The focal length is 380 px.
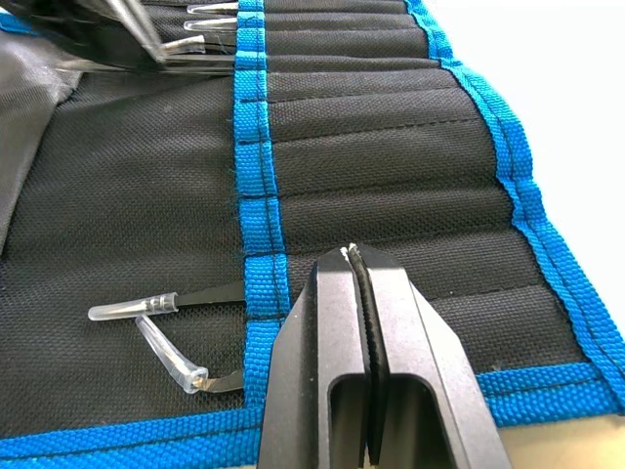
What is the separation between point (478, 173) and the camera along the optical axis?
0.402 ft

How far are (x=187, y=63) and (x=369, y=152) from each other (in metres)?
0.09

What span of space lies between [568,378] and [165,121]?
14.4cm

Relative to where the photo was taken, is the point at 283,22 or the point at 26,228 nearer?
the point at 26,228

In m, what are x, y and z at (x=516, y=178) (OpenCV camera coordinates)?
(0.066, -0.017, 0.122)

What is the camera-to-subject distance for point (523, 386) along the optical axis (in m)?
0.09

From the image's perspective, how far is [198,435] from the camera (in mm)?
84

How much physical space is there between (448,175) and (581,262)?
0.146 feet

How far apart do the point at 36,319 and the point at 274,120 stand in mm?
93

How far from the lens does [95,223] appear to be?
12.1 centimetres

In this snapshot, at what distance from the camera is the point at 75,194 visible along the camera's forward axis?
127 mm

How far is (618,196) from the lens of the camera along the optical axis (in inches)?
4.79

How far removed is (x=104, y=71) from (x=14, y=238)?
0.277ft

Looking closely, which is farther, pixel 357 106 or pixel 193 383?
pixel 357 106

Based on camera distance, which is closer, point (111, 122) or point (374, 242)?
point (374, 242)

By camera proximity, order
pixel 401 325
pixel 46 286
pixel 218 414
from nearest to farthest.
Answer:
pixel 401 325
pixel 218 414
pixel 46 286

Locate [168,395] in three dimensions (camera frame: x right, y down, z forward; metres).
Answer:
(-0.035, 0.040, 0.092)

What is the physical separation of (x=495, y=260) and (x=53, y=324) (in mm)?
125

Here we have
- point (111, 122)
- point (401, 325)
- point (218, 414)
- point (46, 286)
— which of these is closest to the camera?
point (401, 325)

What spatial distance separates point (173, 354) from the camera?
96 millimetres

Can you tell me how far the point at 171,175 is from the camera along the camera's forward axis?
124mm

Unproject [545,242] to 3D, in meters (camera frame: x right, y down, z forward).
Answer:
(0.069, 0.003, 0.112)

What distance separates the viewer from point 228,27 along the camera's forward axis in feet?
0.57
